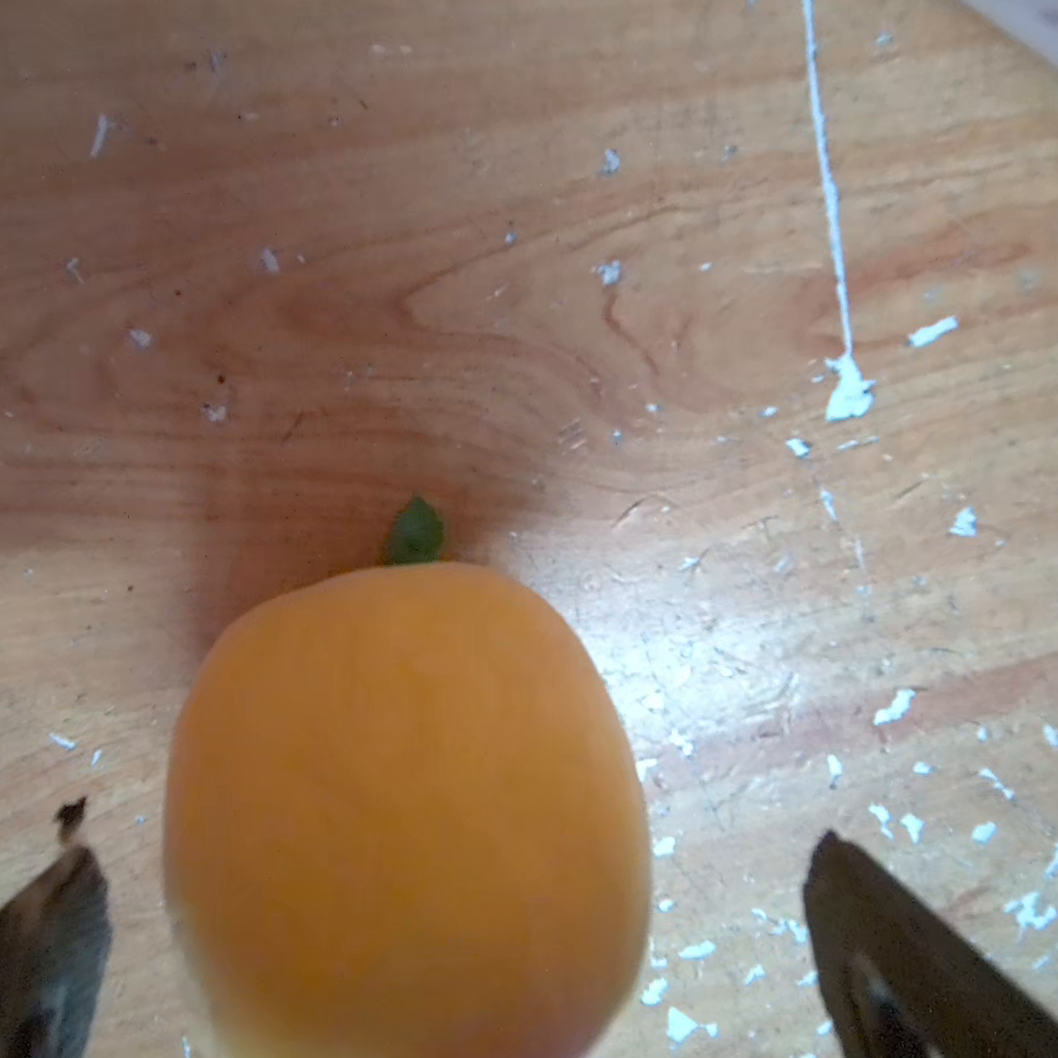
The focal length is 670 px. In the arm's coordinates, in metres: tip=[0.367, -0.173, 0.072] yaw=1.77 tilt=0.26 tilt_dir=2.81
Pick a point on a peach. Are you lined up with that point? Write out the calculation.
Peach: at (402, 834)
Spot straight below the gripper: (435, 881)
Gap right in the picture ≈ -0.005 m
Gap up in the picture ≈ 0.020 m
Picture right, in the arm's axes = (cos(yaw), sin(yaw)) = (cos(1.77), sin(1.77)) = (-0.198, 0.980)
Picture up, in the arm's axes = (-sin(yaw), cos(yaw)) = (-0.980, -0.198)
Move = gap right × picture right + gap up × picture up = -0.005 × (-0.198, 0.980) + 0.020 × (-0.980, -0.198) = (-0.019, -0.009) m
New position = tip + move = (0.367, -0.173) + (-0.019, -0.009) = (0.348, -0.182) m
Distance to move = √((-0.019)² + (-0.009)²) = 0.021 m
Lined up (within 0.02 m)? 0.021 ≥ 0.02, so no
